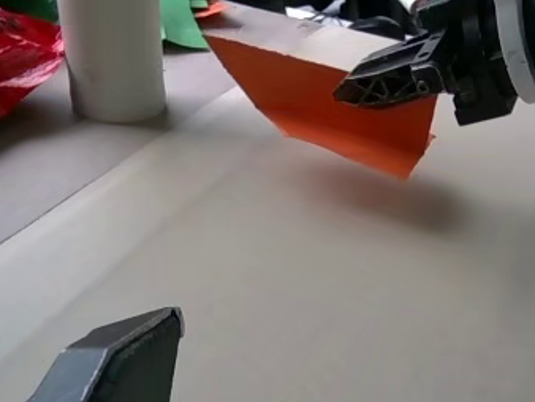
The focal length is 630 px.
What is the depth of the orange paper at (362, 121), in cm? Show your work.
Actual size ≈ 12.6 cm
Endpoints: (240, 84), (428, 141)
Size in pixels = √((428 − 240)² + (141 − 84)²) = 196 px
Depth = focal length × actual size / size in pixels = 630 × 12.6 / 196 = 40.5 cm
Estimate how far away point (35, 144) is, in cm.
39.2
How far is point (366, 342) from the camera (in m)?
0.278
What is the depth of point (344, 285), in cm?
30.8
